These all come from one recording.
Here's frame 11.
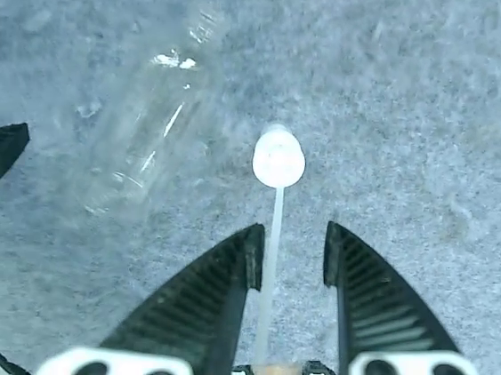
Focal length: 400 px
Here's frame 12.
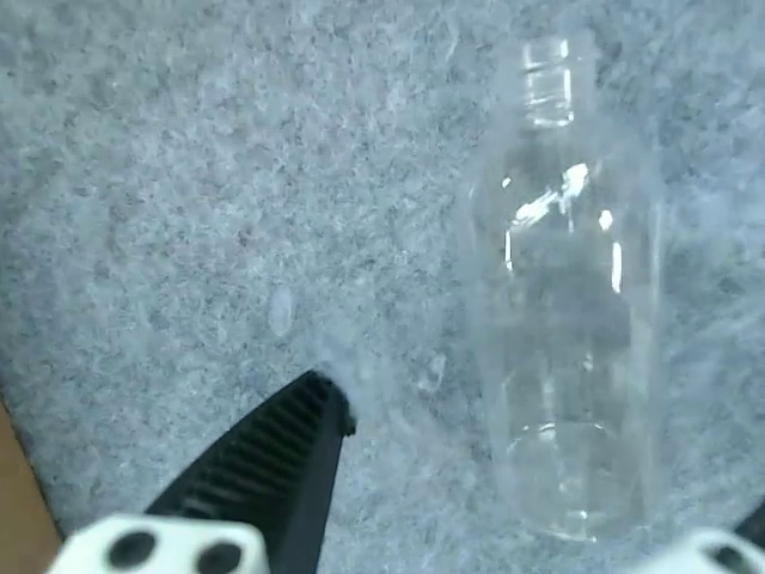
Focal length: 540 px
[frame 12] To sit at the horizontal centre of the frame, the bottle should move left.
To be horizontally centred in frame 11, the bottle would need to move right.
